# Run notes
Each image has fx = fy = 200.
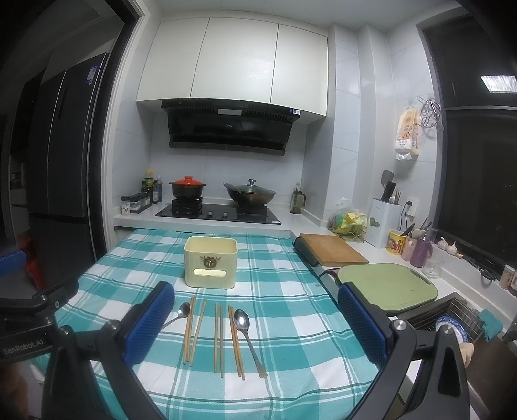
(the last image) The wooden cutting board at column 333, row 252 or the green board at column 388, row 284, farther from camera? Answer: The wooden cutting board
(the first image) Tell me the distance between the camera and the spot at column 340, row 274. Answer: About 58.9 cm
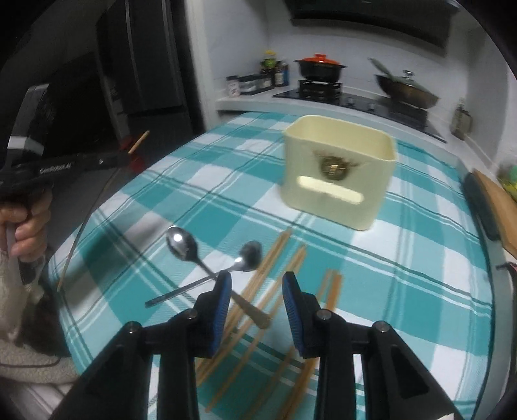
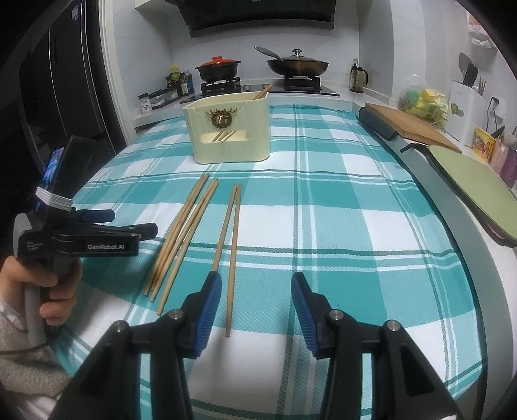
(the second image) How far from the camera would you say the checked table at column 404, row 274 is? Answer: About 21.3 cm
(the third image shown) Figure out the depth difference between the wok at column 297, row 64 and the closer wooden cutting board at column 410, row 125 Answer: About 33.0 cm
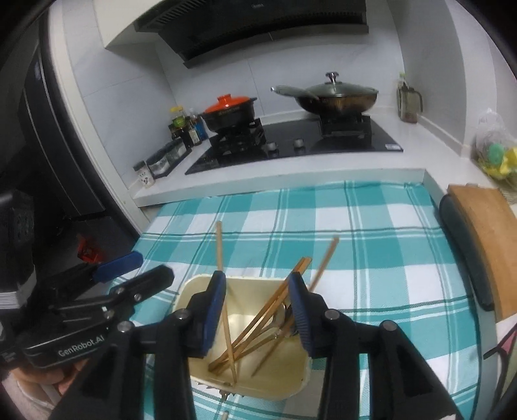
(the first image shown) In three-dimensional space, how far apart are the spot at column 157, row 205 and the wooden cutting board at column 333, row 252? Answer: About 119.7 cm
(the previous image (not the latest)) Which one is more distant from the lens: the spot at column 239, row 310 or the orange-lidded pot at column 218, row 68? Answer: The orange-lidded pot at column 218, row 68
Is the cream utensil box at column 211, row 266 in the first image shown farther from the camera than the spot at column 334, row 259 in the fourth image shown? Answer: Yes
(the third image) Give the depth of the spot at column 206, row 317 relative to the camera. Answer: About 8.6 cm
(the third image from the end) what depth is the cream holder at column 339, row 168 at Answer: About 22.7 cm
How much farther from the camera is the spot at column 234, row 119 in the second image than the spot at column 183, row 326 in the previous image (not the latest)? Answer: 62.7 cm
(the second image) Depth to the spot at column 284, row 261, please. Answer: About 25.4 cm
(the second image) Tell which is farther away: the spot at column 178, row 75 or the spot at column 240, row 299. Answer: The spot at column 178, row 75
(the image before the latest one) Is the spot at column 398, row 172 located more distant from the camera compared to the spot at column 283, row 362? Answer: Yes
